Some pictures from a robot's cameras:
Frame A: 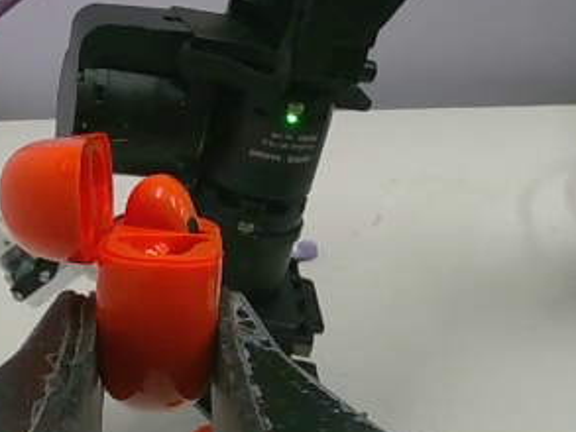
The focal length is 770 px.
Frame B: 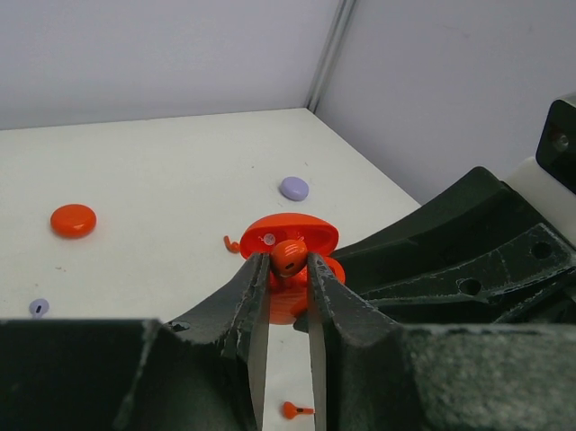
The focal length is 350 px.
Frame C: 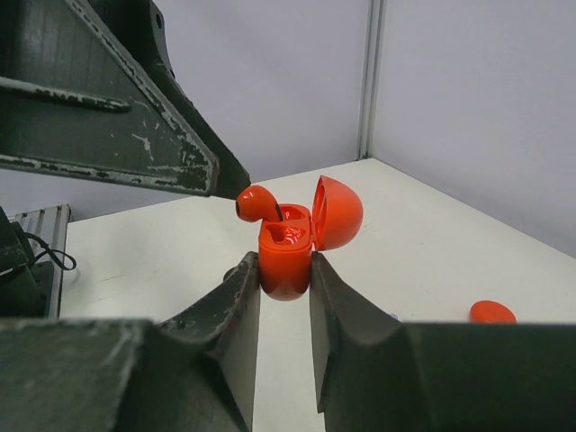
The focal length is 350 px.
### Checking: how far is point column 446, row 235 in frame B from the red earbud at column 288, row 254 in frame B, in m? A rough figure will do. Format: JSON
{"value_m": 0.10}

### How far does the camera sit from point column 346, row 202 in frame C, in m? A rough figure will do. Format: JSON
{"value_m": 0.13}

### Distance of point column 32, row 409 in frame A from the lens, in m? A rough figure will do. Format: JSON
{"value_m": 0.08}

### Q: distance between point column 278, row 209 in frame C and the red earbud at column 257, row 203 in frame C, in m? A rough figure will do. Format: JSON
{"value_m": 0.01}

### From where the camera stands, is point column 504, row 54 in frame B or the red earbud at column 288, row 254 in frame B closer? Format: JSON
{"value": "red earbud at column 288, row 254 in frame B"}

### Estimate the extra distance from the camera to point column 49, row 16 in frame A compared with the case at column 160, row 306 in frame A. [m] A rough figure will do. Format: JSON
{"value_m": 0.74}

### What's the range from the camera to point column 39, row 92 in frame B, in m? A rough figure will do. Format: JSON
{"value_m": 0.54}

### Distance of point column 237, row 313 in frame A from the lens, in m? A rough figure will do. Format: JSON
{"value_m": 0.13}

